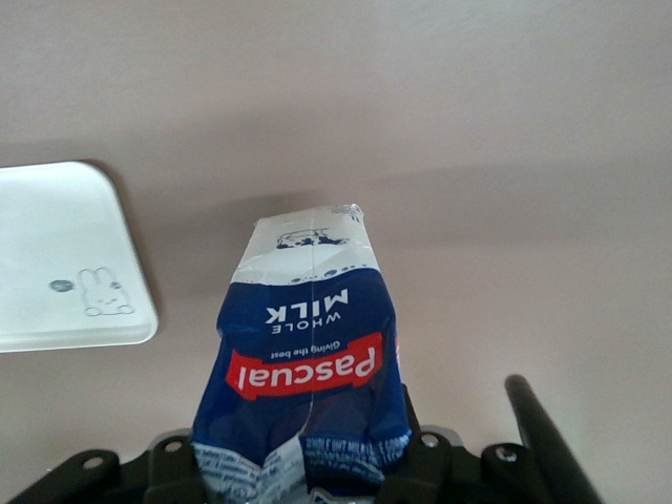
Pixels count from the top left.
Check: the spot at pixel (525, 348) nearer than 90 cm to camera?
Yes.
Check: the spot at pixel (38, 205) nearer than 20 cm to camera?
No.
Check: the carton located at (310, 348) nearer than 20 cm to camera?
Yes.
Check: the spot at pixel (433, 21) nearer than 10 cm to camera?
No.
